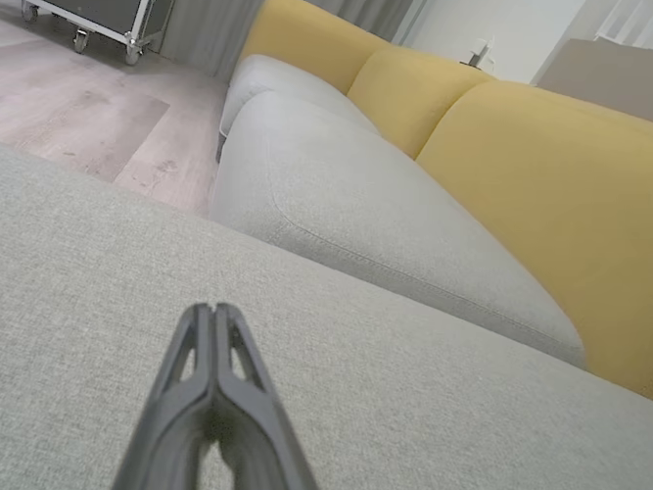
The camera sees pixel x=488, y=309 at a depth of 72.4 centimeters.
Seen from the camera, of pixel x=53, y=373 and pixel x=164, y=323 the further one is pixel x=164, y=323.
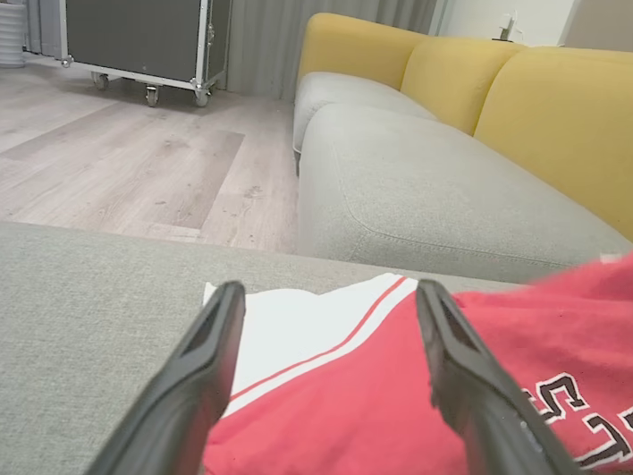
The camera sees the pale wood floor at x=23, y=150 at a depth of 151.6 centimeters.
Seen from the camera, of pixel x=172, y=23 and pixel x=140, y=221 the further one is pixel x=172, y=23.
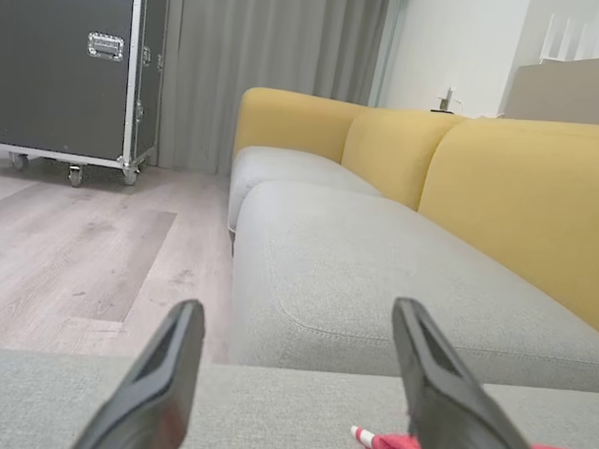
The camera sees pixel x=495, y=356 at a depth of 62.5 centimeters.
Seen from the camera, of pixel x=188, y=95 and pixel x=494, y=71 the further one is pixel x=188, y=95.
